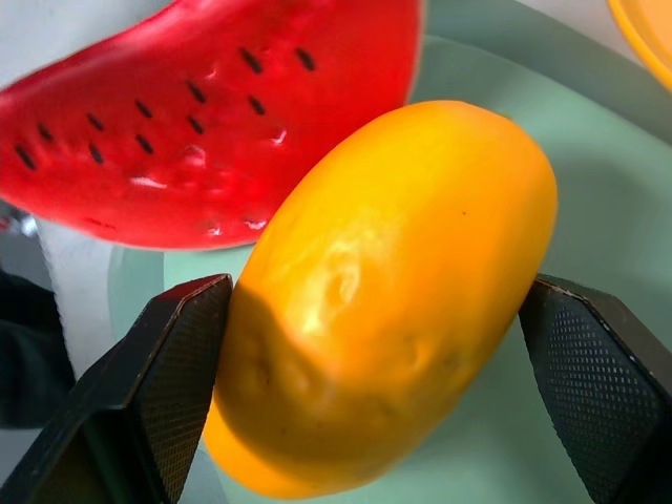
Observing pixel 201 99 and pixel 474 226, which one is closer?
pixel 474 226

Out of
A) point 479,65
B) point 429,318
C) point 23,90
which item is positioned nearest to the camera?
point 429,318

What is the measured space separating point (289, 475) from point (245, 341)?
0.088 feet

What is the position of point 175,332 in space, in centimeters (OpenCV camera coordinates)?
(-2.5, 1.3, 6.8)

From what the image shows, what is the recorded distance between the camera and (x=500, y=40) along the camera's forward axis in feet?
0.451

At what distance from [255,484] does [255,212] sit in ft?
0.272

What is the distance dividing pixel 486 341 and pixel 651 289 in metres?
0.059

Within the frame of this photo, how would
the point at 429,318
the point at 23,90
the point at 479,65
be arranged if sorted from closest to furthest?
the point at 429,318
the point at 23,90
the point at 479,65

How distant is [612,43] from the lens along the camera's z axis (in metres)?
0.125

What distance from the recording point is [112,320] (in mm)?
174

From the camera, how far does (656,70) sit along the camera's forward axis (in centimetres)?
11.7

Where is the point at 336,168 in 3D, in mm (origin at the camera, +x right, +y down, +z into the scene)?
(1, -16, 82)

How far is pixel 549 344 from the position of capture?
0.079m

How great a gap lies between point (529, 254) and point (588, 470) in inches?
1.51

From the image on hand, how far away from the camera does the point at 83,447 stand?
0.179ft

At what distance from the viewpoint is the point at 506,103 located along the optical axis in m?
0.131

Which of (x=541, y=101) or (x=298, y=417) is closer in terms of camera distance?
(x=298, y=417)

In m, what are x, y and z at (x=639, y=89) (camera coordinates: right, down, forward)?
(0.089, -0.047, 0.118)

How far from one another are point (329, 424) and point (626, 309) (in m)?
0.055

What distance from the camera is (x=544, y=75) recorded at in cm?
12.9

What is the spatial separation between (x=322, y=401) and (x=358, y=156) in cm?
4.6

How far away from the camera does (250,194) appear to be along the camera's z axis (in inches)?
5.27

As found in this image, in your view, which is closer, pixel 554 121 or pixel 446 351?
pixel 446 351
